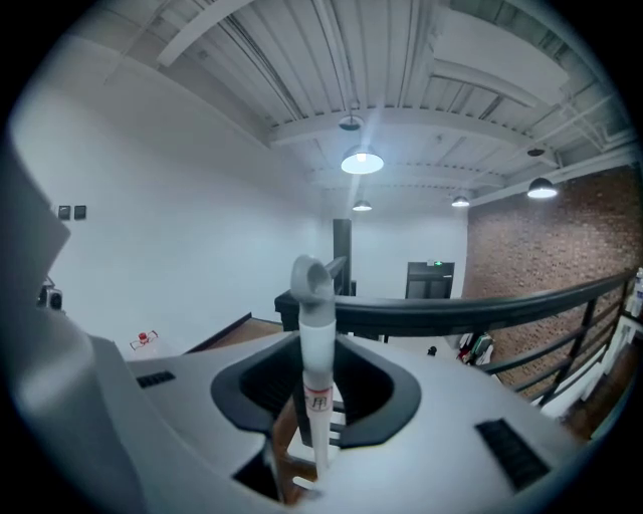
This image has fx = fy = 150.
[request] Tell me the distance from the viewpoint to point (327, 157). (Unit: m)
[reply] That's 3.26 m.
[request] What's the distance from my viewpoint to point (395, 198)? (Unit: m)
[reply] That's 5.13 m.
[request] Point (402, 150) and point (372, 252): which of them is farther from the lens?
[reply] I think point (372, 252).
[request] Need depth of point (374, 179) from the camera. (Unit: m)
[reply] Somewhere near 4.57 m.
